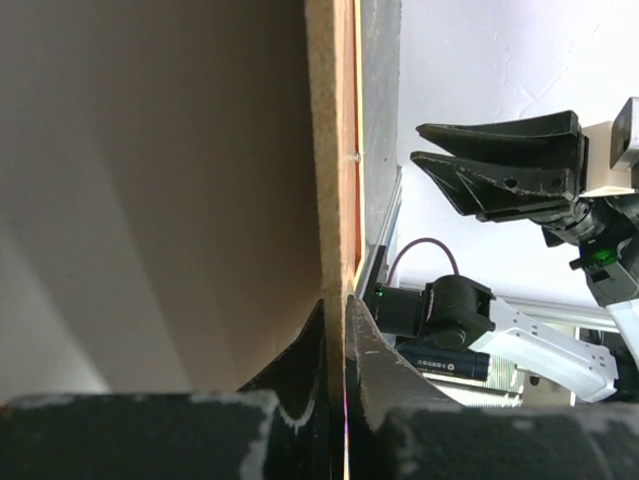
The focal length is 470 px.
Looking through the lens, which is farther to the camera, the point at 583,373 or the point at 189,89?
the point at 583,373

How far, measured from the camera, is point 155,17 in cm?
15.4

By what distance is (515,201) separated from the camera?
38.1 cm

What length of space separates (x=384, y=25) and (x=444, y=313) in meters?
0.341

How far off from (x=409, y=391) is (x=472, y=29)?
2.282ft

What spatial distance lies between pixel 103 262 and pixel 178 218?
0.096ft

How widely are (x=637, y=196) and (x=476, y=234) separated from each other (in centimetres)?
48.3

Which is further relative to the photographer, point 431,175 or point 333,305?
point 431,175

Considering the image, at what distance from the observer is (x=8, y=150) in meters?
0.110

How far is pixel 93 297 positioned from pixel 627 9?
2.380 feet

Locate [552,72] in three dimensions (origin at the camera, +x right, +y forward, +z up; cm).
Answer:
(33.7, 66.2, 24.2)

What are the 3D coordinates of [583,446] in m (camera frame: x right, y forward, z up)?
(0.018, 0.031, -0.014)

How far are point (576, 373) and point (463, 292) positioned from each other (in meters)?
0.179

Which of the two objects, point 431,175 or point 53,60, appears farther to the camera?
point 431,175

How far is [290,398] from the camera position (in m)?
0.075

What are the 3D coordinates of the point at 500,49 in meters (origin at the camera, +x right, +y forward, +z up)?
(0.261, 0.664, 0.274)

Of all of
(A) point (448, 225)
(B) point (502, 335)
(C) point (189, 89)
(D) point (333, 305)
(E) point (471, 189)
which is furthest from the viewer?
(A) point (448, 225)

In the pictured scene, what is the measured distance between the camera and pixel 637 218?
0.416m

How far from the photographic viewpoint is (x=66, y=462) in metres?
0.031

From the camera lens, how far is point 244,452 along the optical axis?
3.1cm

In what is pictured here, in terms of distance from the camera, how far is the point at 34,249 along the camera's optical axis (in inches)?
4.68

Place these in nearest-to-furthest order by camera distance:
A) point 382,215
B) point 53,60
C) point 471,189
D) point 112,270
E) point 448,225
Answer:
point 53,60 → point 112,270 → point 471,189 → point 382,215 → point 448,225

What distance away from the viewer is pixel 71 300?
131 millimetres
